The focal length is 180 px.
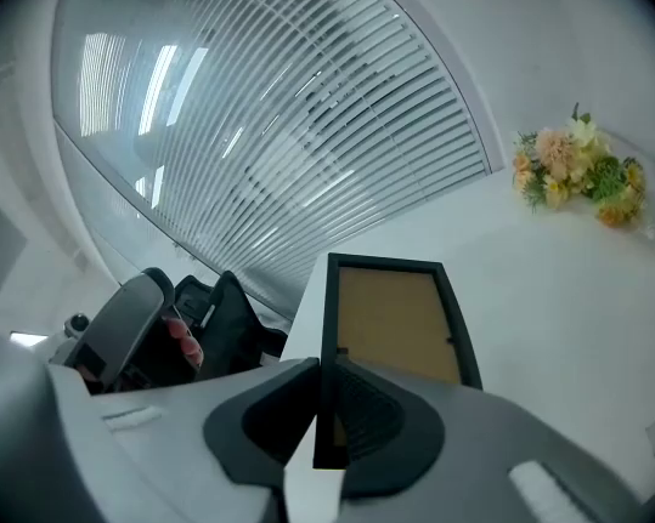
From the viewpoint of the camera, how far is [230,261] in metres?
0.807

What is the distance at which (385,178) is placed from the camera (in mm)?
388

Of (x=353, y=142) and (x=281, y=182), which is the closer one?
(x=353, y=142)

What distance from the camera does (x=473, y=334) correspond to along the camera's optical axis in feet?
0.547

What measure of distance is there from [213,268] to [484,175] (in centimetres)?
110.9

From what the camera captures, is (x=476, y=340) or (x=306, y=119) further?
(x=306, y=119)

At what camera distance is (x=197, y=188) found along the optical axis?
525 mm

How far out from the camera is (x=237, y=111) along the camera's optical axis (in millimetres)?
335

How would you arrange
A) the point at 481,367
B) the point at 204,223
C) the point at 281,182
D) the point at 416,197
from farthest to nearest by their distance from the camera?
the point at 204,223
the point at 281,182
the point at 416,197
the point at 481,367

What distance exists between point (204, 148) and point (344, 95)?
39.6 centimetres

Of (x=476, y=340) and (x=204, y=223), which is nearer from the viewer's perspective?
(x=476, y=340)

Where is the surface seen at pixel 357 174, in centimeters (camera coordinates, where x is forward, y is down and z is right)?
(39.8, -20.1, 7.0)

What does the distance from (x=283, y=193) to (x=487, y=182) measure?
478 millimetres

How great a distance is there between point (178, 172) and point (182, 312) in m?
0.477

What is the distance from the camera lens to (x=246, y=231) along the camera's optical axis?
2.066 ft

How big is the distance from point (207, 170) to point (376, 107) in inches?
19.25

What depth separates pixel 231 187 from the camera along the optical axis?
1.640 feet

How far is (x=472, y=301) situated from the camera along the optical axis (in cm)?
19.0

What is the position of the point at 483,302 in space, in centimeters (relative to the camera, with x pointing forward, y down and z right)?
(17.9, 4.8, 18.6)

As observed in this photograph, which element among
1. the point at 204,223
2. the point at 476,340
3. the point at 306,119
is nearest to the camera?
the point at 476,340

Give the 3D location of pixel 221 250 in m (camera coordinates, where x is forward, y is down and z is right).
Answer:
(0.755, -0.050, -0.471)

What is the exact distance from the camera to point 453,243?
0.858 feet

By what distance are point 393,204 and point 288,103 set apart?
1.079 ft
